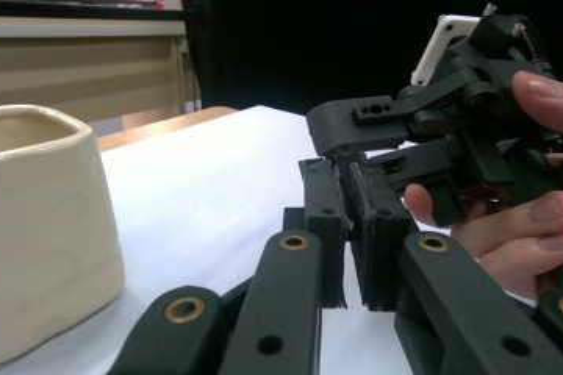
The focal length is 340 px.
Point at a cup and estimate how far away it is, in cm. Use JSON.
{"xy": [39, 227], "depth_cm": 15.5}
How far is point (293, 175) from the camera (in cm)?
38.8
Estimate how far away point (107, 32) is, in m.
1.362
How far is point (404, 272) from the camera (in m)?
0.076
